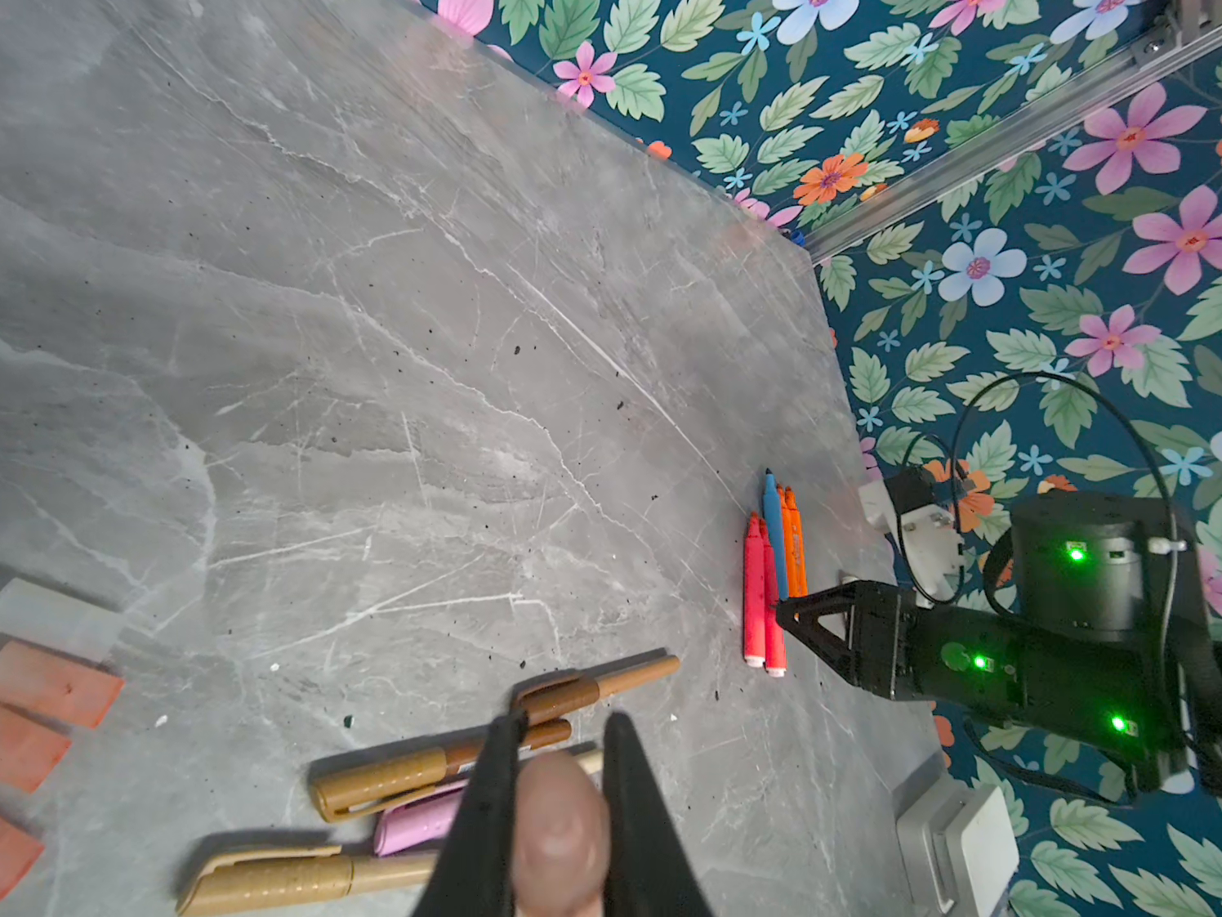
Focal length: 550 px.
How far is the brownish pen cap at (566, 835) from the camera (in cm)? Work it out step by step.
Real size ≈ 1.2 cm
Edges: (513, 833), (611, 838)
Size in the image = √((611 - 513)² + (838 - 833)²) = 98 px
Distance from the camera = focal length · real size / size in the image = 550 · 1.2 / 98 = 6.7 cm
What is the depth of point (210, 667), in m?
0.217
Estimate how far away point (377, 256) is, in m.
0.318
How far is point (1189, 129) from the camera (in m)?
0.555
